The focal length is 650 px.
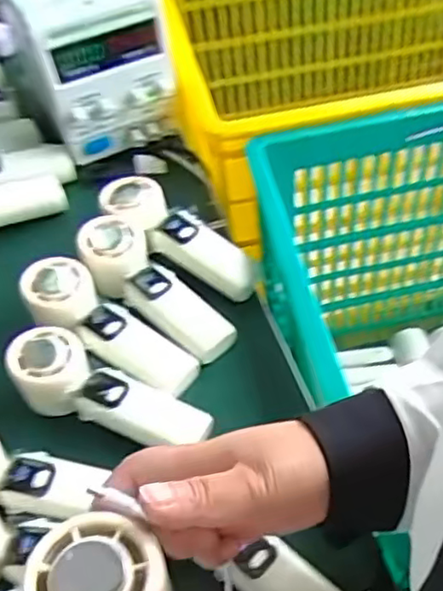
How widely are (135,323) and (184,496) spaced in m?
0.32

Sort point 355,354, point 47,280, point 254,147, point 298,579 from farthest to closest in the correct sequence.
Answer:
point 355,354, point 254,147, point 47,280, point 298,579

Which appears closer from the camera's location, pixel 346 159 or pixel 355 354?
pixel 346 159

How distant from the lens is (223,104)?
1.17m

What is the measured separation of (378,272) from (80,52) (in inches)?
17.03

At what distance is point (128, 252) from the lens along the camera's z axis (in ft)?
2.01

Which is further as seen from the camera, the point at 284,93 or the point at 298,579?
the point at 284,93

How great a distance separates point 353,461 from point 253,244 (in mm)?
525

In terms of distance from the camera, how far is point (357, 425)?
0.31 meters

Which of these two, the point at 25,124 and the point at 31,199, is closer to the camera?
the point at 31,199

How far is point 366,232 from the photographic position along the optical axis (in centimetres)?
80.5

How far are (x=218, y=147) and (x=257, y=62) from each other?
1.600ft

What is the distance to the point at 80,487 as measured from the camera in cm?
47.2

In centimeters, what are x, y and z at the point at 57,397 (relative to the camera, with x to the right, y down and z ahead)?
(-13.0, 8.3, 53.2)

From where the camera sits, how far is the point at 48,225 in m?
0.73

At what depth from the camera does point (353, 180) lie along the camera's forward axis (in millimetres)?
759

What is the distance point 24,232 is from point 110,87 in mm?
172

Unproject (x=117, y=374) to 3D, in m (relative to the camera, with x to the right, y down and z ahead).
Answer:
(-0.084, 0.066, 0.539)

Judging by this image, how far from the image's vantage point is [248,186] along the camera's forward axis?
0.74 meters

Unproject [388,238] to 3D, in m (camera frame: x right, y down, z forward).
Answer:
(0.212, -0.069, 0.830)

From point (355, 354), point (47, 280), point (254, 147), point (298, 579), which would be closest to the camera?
point (298, 579)

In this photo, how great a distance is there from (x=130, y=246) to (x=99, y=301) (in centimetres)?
5.9

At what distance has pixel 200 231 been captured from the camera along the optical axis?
2.091 ft
